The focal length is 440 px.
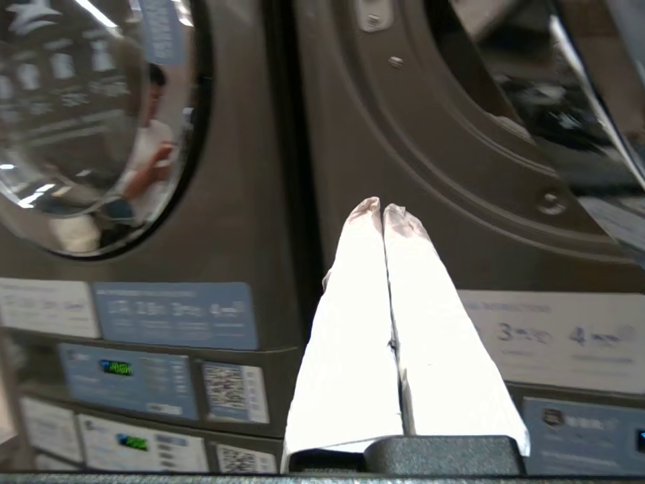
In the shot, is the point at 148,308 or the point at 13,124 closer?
the point at 148,308

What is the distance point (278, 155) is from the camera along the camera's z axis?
0.54 m

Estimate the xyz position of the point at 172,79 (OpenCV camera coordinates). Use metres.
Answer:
(-0.187, -0.203, 0.564)

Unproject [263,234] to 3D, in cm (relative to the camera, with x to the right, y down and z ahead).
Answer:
(-7.4, -1.0, 55.7)

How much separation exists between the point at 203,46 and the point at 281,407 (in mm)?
469

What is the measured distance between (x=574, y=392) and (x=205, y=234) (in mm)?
457

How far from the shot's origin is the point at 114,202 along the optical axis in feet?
2.13

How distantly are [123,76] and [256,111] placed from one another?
0.698 ft

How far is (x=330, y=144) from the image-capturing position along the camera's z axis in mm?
487

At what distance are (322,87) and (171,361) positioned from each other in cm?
44.7

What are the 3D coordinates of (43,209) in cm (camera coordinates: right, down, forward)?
(-44.6, -5.2, 72.5)

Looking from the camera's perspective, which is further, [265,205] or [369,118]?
[265,205]

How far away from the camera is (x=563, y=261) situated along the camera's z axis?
0.39 meters

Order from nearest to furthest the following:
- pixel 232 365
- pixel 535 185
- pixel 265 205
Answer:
pixel 535 185, pixel 265 205, pixel 232 365

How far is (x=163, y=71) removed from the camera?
568 millimetres

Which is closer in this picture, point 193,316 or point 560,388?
point 560,388

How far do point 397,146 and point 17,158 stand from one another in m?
0.65

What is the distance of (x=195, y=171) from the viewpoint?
57.4 centimetres

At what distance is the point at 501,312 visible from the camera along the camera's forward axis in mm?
421

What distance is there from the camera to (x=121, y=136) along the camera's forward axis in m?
0.63

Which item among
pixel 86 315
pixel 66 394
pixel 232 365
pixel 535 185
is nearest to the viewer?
pixel 535 185

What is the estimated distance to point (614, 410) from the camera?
0.39 metres

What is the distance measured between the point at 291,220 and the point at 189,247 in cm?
15.1
